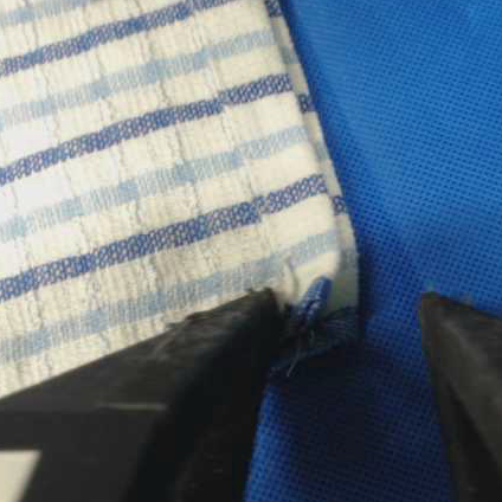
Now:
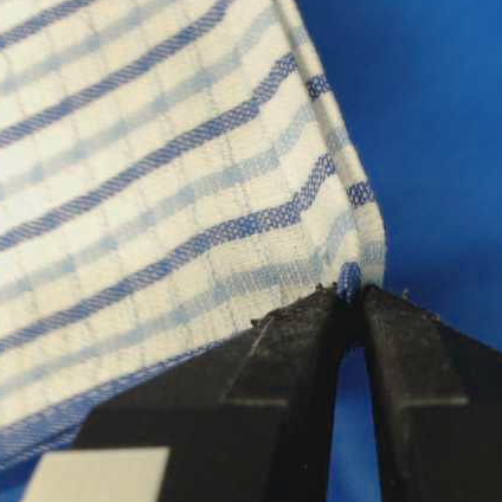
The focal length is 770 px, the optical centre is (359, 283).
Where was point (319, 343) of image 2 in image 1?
on the gripper
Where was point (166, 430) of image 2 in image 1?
on the gripper
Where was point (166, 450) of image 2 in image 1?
on the gripper
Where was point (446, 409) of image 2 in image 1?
on the gripper
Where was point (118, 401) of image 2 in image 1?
on the gripper
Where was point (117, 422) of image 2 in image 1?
on the gripper
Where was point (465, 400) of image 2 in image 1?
on the gripper
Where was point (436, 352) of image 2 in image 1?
on the gripper
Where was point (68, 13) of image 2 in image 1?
out of view
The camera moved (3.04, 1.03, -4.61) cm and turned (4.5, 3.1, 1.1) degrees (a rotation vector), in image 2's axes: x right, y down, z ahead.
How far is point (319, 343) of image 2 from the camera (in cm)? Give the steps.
Match in image 1: it moves with the camera, so can't triangulate
Depth by eye ≈ 12.6 cm
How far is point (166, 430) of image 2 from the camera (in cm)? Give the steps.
Match in image 1: it moves with the camera, so can't triangulate
Depth by eye ≈ 8.3 cm
